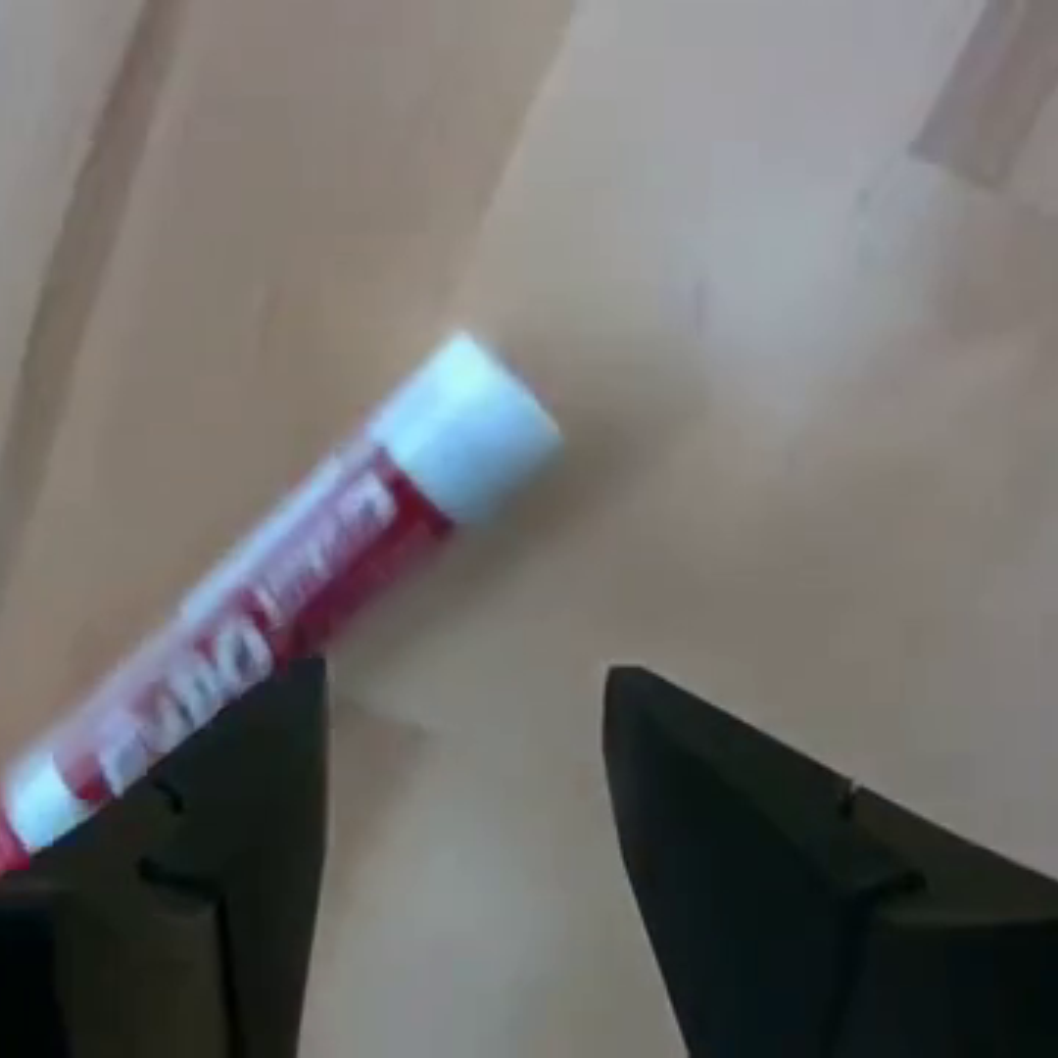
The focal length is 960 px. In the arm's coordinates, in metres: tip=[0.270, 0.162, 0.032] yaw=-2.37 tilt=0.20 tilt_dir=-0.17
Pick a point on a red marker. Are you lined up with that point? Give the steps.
Red marker: pixel (280, 601)
Going straight down, the gripper lands at: (484, 641)
Error right in the image: about -0.025 m
Error up in the image: about 0.009 m
Image right, in the arm's axes = (cos(yaw), sin(yaw)) = (cos(-2.37), sin(-2.37)) = (-0.717, -0.697)
Image up, in the arm's axes = (-sin(yaw), cos(yaw)) = (0.697, -0.717)
Move = error right * image right + error up * image up = -0.025 * (-0.717, -0.697) + 0.009 * (0.697, -0.717) = (0.024, 0.011) m
Goal = tip + move = (0.270, 0.162) + (0.024, 0.011) = (0.294, 0.173) m
Distance to move = sqrt(0.024^2 + 0.011^2) = 0.026 m
Lined up (within 0.02 m)? 0.026 >= 0.02, so no
